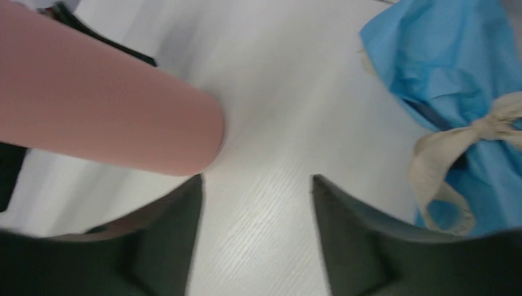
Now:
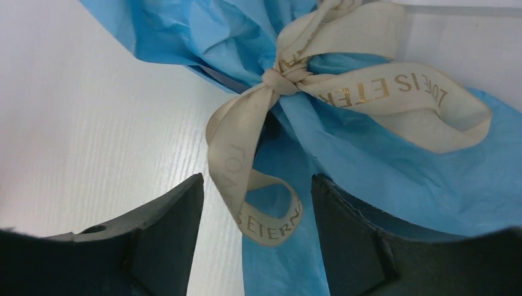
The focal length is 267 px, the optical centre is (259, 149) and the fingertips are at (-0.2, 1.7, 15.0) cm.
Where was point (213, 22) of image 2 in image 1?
[448, 82]
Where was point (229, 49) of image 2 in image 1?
[451, 100]
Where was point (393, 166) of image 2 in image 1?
out of view
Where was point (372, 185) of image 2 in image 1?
out of view
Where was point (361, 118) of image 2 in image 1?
out of view
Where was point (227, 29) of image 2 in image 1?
[458, 87]
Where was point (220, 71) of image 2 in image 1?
[437, 112]
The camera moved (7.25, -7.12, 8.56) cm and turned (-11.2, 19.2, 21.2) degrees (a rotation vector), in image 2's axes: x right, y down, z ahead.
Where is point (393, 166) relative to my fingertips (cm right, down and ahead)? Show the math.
In image 1: out of view, so can't triangulate
Depth ~ 16.5 cm
Right of the camera = (x - centre x) * depth / focal length = (393 - 259) * 16.5 / 267 = 8.3 cm
Down from the camera = (y - centre y) * depth / focal length = (166 - 149) * 16.5 / 267 = 1.1 cm
Offset = (right, down, depth) - fingertips = (8.3, 1.1, 16.5) - (-0.2, 1.7, 15.0) = (8.5, -0.6, 1.5) cm
Between the fingers? no
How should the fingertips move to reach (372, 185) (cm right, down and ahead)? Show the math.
In image 1: out of view, so can't triangulate
Depth ~ 15.5 cm
Right of the camera = (x - centre x) * depth / focal length = (372 - 259) * 15.5 / 267 = 6.6 cm
Down from the camera = (y - centre y) * depth / focal length = (185 - 149) * 15.5 / 267 = 2.1 cm
Offset = (right, down, depth) - fingertips = (6.6, 2.1, 15.5) - (-0.2, 1.7, 15.0) = (6.8, 0.4, 0.5) cm
Between the fingers? no
